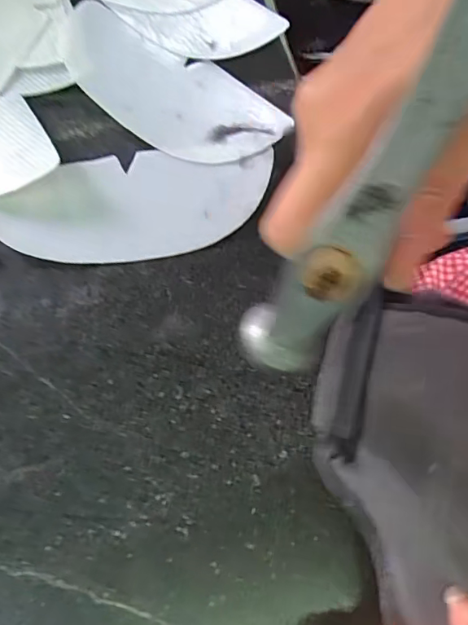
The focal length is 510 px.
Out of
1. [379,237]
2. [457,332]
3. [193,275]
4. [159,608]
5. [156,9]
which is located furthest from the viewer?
[156,9]

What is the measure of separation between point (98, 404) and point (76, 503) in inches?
1.81

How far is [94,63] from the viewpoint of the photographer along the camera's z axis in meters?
0.319

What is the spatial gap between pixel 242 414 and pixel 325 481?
0.161 ft

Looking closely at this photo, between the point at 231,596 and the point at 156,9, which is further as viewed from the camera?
the point at 156,9

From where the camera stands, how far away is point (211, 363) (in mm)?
257

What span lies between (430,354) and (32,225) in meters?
0.217

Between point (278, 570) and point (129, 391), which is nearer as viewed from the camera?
point (278, 570)

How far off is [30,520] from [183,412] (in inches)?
3.28

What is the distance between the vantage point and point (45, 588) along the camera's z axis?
0.217 m

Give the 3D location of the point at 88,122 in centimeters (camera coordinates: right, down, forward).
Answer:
(-8.9, -11.6, 31.1)

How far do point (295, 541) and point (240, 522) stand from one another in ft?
0.085

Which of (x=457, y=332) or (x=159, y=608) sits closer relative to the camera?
(x=159, y=608)

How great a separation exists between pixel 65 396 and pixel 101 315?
0.148 ft

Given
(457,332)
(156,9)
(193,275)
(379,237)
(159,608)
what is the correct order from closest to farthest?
1. (379,237)
2. (159,608)
3. (457,332)
4. (193,275)
5. (156,9)

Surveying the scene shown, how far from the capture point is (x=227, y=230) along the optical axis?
0.930ft

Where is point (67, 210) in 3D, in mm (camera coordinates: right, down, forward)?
(-95, -58, 287)

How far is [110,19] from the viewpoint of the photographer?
1.106ft

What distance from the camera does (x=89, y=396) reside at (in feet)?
0.816

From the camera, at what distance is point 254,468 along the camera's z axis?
0.238 meters

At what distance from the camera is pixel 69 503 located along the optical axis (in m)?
0.231

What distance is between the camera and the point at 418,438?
221mm

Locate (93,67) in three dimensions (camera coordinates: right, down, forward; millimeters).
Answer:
(-88, -153, 317)
